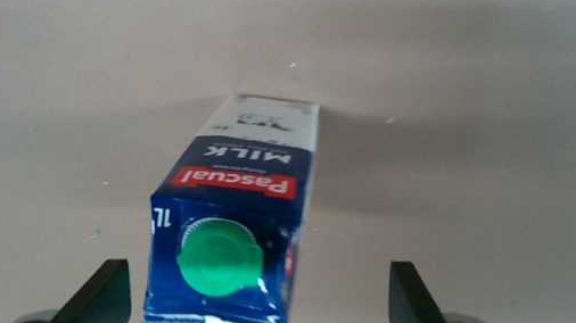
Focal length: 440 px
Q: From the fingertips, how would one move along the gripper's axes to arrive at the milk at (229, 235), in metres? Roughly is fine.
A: 0.01 meters left, 0.01 meters up and 0.02 meters forward.
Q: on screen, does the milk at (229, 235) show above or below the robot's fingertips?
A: Above.
